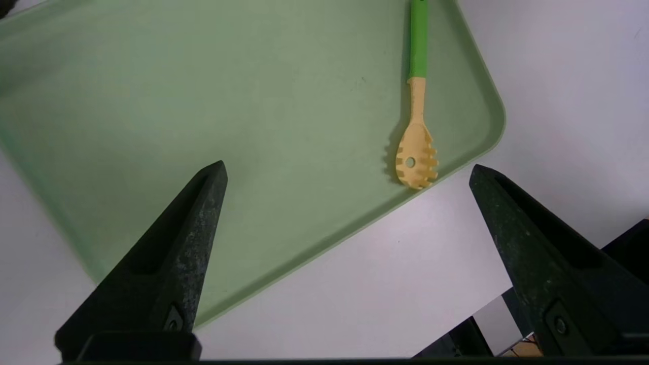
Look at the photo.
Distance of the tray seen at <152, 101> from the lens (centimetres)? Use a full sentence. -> The tray seen at <152, 101> has a depth from the camera of 26.2 centimetres.
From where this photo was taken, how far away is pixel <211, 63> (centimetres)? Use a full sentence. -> In camera coordinates, pixel <211, 63> has a depth of 27.0 centimetres.
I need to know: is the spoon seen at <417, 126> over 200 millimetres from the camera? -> yes
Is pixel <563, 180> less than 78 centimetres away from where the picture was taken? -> yes
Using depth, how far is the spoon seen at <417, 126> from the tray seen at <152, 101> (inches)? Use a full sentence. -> Between the spoon seen at <417, 126> and the tray seen at <152, 101>, the distance is 8.9 inches.
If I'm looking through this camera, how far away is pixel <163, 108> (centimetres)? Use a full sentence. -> From where the picture was taken, pixel <163, 108> is about 26.4 centimetres away.
